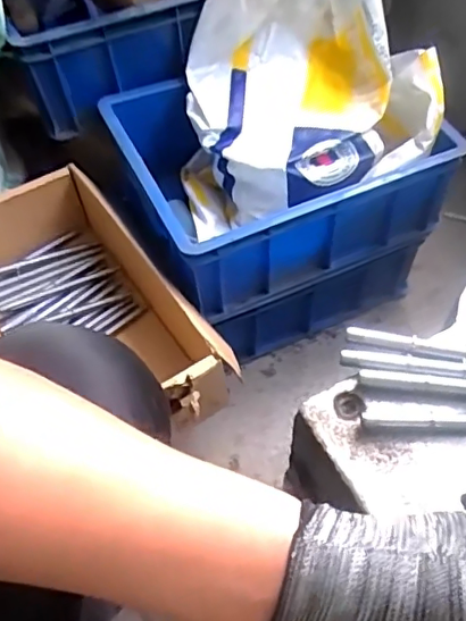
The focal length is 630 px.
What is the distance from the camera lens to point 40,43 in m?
0.790

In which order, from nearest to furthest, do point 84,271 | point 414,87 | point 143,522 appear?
1. point 143,522
2. point 414,87
3. point 84,271

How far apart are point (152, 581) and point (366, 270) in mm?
697

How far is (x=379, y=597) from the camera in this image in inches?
9.44

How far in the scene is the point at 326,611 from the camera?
0.249 metres

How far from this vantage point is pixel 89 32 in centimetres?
79.8

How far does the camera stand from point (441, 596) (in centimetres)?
23.2

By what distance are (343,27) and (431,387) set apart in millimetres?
628

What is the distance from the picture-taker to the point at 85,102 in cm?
87.7

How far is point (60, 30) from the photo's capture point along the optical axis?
2.593 ft

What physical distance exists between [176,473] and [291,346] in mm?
676

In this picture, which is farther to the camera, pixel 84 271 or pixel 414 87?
pixel 84 271

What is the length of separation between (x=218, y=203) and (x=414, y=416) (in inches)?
22.06

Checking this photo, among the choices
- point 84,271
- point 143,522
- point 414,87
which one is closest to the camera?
point 143,522

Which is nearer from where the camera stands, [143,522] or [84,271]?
[143,522]

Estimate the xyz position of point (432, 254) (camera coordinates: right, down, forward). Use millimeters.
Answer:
(351, -95, 1089)

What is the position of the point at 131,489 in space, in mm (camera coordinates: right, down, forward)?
(-44, 81, 283)

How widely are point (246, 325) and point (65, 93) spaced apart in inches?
14.44

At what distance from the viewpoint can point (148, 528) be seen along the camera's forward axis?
275 millimetres

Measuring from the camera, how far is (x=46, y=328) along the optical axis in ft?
1.386

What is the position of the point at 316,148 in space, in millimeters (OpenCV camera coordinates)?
(108, -201, 811)

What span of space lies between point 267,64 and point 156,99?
15.8cm
